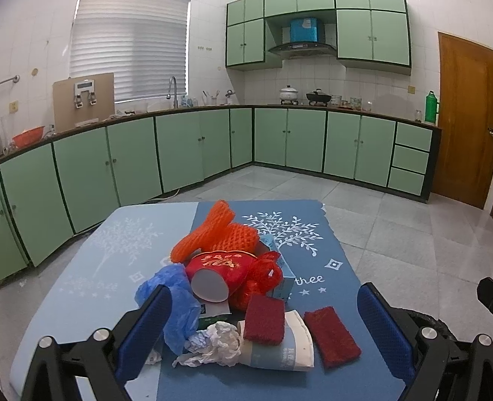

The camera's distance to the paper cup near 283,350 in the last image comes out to 18 centimeters.
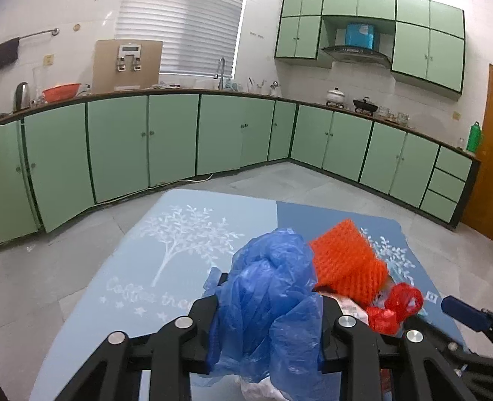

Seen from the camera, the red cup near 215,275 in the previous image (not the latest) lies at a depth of 24 centimeters.
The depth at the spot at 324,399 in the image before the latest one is 16 centimeters.
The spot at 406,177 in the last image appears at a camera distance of 182 centimeters.
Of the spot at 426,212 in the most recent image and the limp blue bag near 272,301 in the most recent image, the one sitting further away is the spot at 426,212 in the most recent image.
